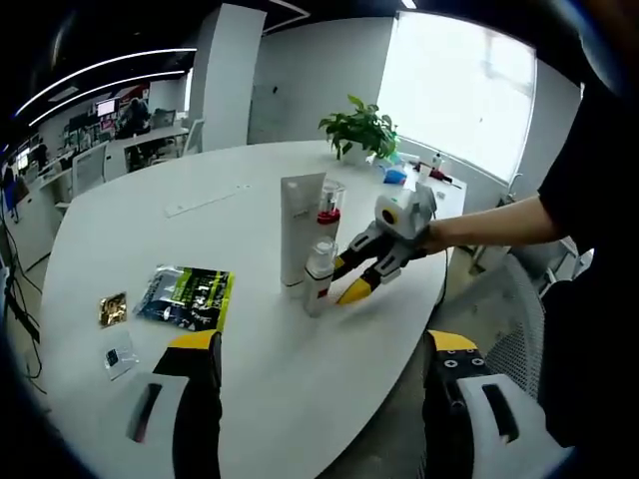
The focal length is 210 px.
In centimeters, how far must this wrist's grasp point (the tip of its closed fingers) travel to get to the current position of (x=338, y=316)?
18.5

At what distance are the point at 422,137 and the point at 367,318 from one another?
237.1 centimetres

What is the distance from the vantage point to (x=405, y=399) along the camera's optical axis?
0.20m

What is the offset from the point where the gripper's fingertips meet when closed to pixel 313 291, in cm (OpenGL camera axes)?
(-1.1, -1.4, -13.2)

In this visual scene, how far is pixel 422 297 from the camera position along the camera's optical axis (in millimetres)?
350

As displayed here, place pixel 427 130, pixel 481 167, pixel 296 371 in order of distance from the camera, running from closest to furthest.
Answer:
pixel 296 371
pixel 481 167
pixel 427 130

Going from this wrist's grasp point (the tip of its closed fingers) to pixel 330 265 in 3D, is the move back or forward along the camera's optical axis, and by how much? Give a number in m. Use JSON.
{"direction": "forward", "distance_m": 0.118}

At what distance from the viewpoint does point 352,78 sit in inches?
81.90

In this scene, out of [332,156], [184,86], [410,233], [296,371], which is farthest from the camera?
[184,86]

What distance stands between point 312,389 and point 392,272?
0.19 metres

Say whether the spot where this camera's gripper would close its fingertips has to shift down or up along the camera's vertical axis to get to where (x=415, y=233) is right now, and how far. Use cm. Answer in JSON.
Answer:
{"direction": "up", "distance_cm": 5.9}

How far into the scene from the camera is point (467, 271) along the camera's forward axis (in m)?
1.73

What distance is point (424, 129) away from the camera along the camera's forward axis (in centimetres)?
193.9

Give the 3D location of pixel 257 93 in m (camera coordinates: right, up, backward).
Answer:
(-1.178, 2.592, -2.958)

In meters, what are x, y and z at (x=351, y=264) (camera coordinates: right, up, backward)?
(0.043, -0.039, -0.318)

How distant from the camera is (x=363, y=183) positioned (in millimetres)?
821

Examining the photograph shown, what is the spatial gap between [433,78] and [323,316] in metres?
2.58

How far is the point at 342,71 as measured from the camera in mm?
2090

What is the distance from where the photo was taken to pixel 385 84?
192.5cm

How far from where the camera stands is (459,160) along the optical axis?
6.006ft

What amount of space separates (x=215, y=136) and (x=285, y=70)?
1.52 m

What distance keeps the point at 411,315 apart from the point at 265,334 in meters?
0.23

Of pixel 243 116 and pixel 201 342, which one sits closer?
pixel 201 342

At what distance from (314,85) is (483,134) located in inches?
89.38

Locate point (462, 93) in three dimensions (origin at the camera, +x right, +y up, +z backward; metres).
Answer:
(1.480, 1.555, -1.467)

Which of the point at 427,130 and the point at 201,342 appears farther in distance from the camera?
the point at 427,130
